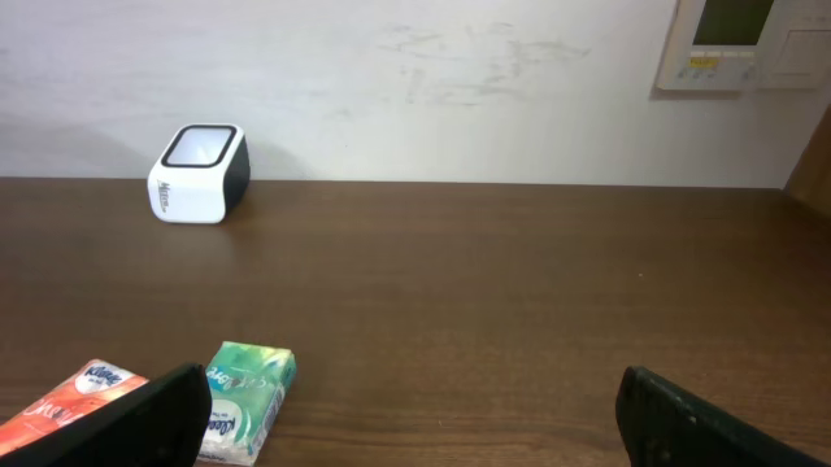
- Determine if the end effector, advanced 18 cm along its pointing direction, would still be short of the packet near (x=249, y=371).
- nope
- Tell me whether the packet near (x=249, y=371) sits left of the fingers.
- yep
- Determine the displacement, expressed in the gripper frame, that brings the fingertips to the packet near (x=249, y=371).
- 10.7 cm left, then 12.7 cm down, then 14.1 cm forward
